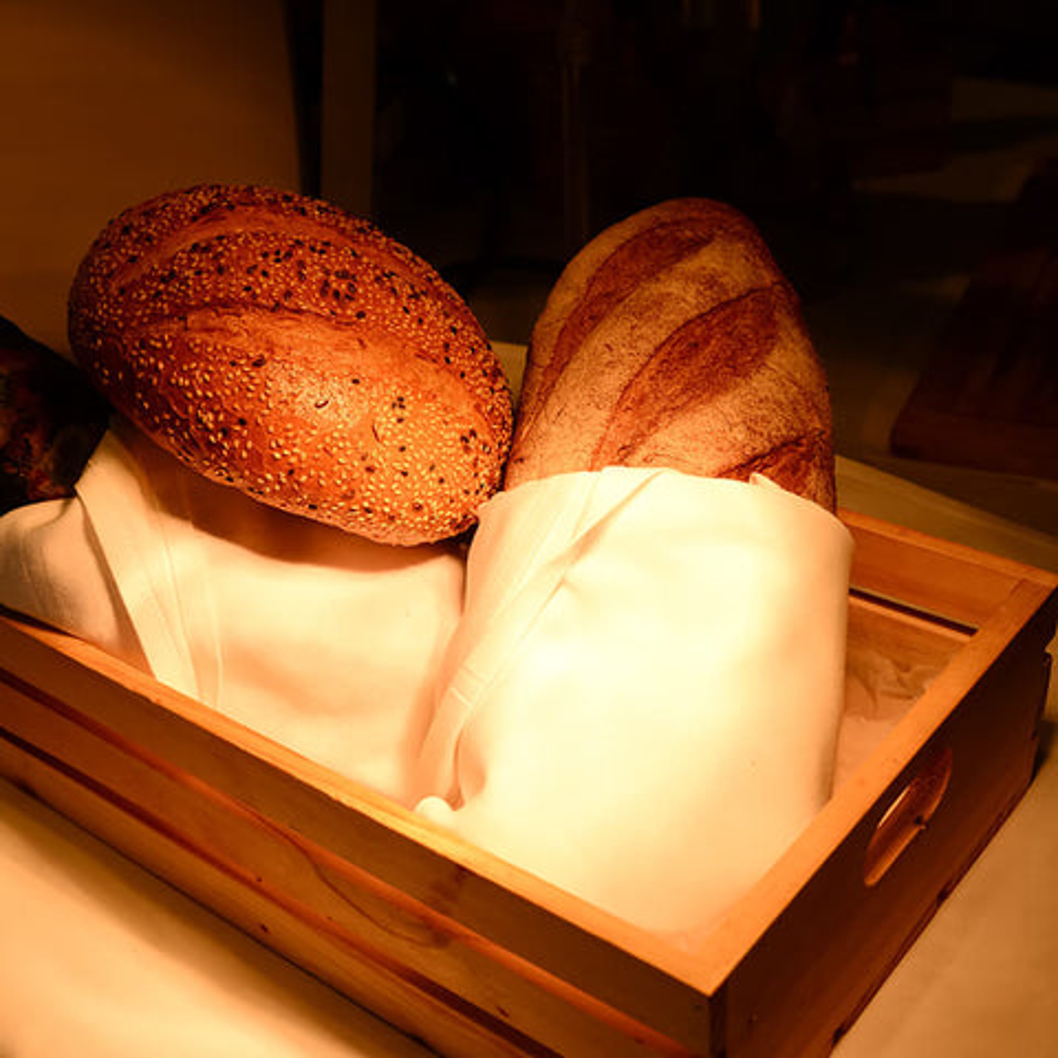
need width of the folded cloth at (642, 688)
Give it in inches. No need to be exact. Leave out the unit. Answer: 8
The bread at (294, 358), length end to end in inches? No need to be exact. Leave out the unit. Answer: 10
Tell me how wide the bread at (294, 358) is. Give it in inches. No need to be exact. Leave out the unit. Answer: 6
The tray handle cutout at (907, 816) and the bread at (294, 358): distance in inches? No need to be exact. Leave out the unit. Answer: 15
